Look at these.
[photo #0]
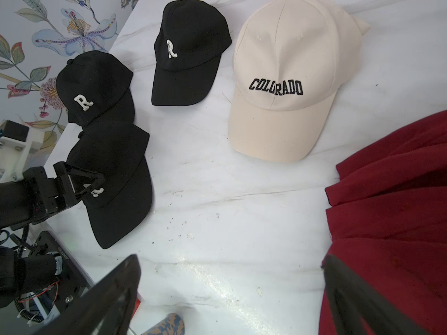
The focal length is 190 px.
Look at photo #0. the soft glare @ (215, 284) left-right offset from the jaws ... 1.0 inches left.
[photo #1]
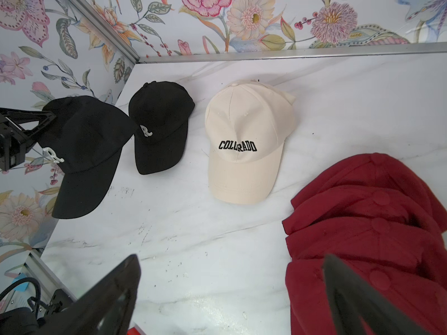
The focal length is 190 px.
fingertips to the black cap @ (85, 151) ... 14.6 inches.
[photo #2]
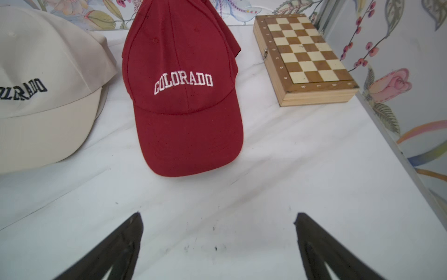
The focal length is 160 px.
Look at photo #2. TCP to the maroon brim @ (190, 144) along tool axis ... 4.5 inches.
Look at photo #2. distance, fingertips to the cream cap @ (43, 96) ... 11.5 inches.
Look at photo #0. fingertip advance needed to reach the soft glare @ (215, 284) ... 4.8 inches.
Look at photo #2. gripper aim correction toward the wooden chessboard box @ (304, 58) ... 6.2 inches right and 3.0 inches up.
